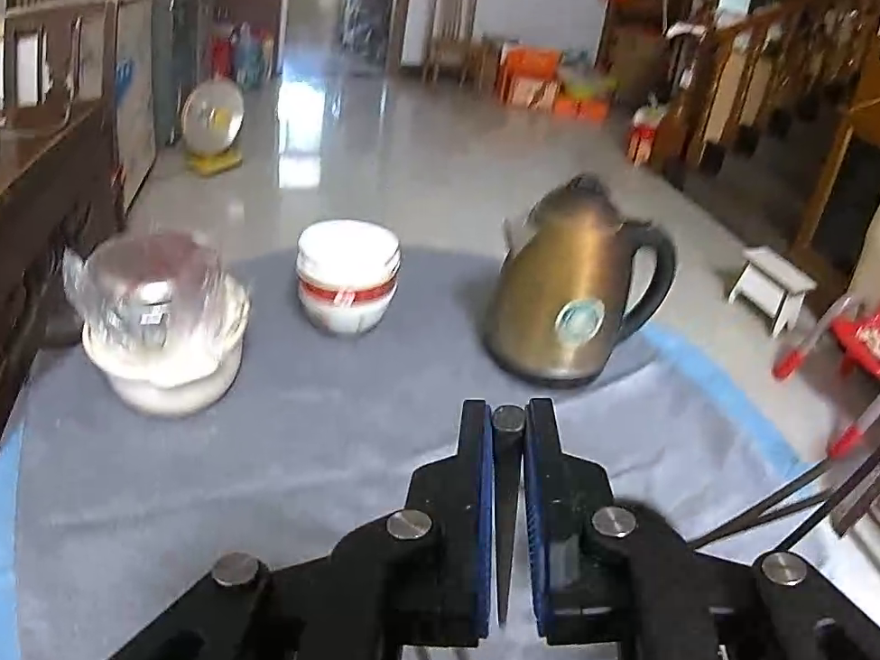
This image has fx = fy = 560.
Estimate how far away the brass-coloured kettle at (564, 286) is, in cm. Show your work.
True span ≈ 21.9 cm
Edge pixels: (500, 366), (621, 216)
Span in pixels = √((621 - 500)² + (366 - 216)²) = 193 px
Distance from the camera = focal length · true span / span in pixels = 560 · 21.9 / 193 = 63.5 cm
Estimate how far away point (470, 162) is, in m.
2.984
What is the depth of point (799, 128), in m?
3.090
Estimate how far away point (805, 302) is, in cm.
217.9
